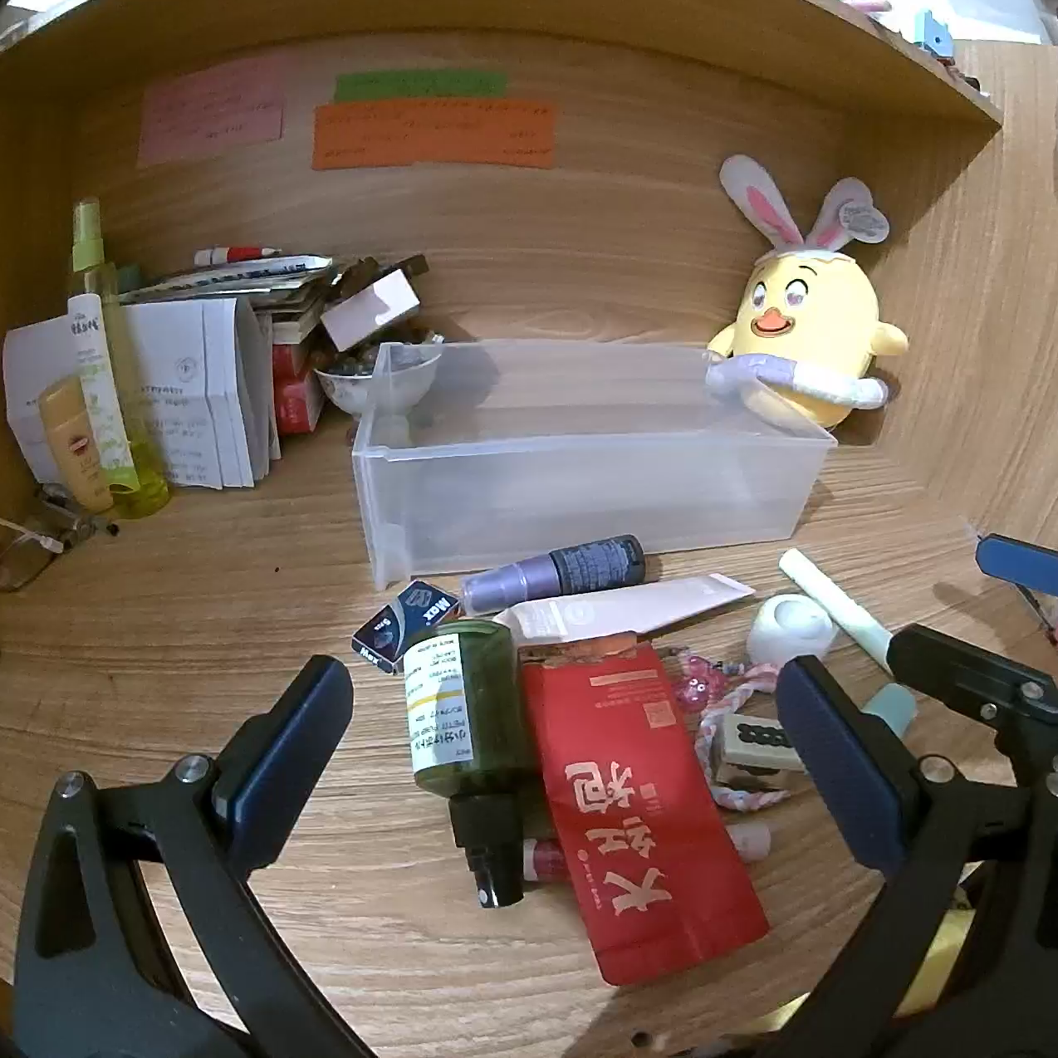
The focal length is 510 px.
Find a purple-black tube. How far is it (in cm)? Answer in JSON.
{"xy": [557, 569], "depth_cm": 23.5}
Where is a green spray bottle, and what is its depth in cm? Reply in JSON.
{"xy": [462, 710], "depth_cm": 14.3}
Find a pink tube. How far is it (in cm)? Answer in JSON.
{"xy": [632, 610], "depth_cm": 22.2}
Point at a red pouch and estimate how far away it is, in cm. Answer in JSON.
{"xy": [640, 810], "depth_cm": 14.5}
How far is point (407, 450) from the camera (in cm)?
20.8
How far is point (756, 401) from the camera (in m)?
0.337
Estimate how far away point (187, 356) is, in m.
0.242
